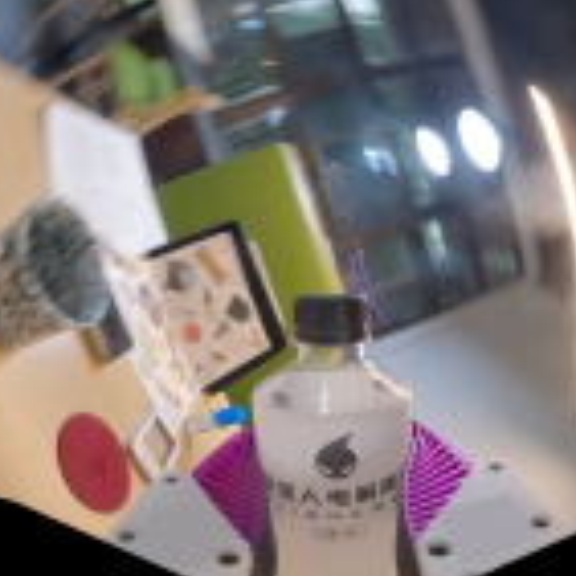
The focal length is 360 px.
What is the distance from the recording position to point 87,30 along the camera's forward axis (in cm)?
130.7

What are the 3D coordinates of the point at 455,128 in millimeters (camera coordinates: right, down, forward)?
(1377, -1352, 2551)

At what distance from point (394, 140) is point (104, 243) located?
2.71m

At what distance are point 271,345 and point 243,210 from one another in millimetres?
557

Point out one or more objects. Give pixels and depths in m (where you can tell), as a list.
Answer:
- patterned mug (38, 267): 0.188 m
- clear water bottle (337, 451)
- small red disc (96, 459): 0.243 m
- green box (263, 226): 1.062 m

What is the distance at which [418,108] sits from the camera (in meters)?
2.52

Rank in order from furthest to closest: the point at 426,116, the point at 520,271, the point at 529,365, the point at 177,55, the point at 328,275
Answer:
the point at 520,271
the point at 426,116
the point at 177,55
the point at 529,365
the point at 328,275

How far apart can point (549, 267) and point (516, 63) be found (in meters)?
1.77

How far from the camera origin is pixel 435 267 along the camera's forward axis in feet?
9.66

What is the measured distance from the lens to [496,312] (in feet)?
8.67

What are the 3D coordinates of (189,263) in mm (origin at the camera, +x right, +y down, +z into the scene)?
(-156, -38, 550)

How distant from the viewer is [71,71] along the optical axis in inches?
45.87

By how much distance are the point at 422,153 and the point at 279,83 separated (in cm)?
129.5

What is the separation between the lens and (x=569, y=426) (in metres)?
1.21

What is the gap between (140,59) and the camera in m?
1.59

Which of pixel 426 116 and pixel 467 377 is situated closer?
pixel 467 377

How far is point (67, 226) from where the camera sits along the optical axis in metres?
0.21

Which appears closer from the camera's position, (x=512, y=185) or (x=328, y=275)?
(x=328, y=275)
